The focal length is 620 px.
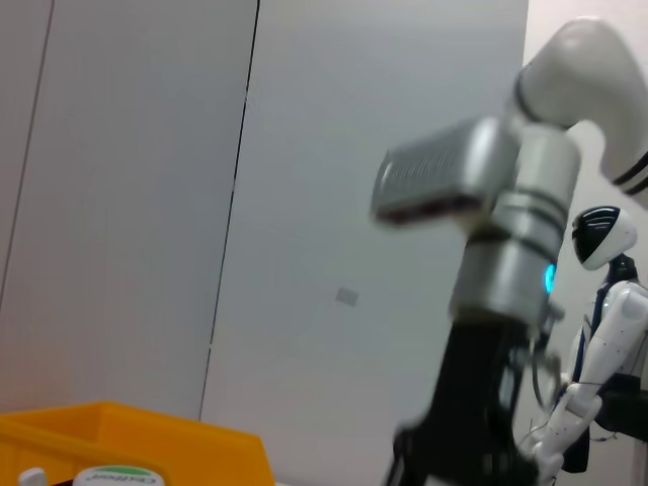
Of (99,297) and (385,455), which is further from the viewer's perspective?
(385,455)

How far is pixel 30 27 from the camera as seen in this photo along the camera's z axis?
557mm

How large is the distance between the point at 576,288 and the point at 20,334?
2.243 meters

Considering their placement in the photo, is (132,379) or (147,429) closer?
(147,429)

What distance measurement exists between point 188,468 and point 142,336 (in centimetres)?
22.8

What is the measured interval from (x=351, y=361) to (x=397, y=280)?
13.1cm

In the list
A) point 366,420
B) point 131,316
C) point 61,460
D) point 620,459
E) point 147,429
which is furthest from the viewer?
point 620,459

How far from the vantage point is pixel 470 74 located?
88.2cm

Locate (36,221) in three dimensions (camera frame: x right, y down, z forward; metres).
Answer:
(-0.263, -0.023, 0.583)

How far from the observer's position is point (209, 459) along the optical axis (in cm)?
57.7

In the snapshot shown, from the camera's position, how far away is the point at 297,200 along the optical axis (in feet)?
3.053

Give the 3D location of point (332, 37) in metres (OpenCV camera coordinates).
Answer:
(0.023, -0.320, 0.952)

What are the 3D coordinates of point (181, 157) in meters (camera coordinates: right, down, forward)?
(-0.180, -0.118, 0.819)

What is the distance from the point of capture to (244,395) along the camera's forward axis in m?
0.909

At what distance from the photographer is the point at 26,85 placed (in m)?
0.559

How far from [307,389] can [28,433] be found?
1.463 ft

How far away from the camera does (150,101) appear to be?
2.430ft

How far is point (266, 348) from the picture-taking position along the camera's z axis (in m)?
0.910

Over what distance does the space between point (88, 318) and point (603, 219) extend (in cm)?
177.6

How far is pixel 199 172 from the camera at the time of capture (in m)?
0.867

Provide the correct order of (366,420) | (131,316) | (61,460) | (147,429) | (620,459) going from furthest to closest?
(620,459)
(366,420)
(131,316)
(147,429)
(61,460)

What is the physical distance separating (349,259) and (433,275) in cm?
12.3

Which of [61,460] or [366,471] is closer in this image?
[61,460]
